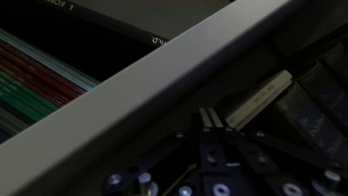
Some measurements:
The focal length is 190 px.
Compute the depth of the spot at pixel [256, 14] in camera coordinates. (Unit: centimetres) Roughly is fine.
Around 14 centimetres
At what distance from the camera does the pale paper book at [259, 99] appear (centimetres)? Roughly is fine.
Around 18 centimetres
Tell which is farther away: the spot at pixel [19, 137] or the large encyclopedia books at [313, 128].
The large encyclopedia books at [313, 128]
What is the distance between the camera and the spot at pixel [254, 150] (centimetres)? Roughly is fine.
Around 10 centimetres
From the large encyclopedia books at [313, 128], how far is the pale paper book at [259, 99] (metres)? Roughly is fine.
Around 0.08 metres
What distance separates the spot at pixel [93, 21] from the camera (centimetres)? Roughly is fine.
Around 19 centimetres
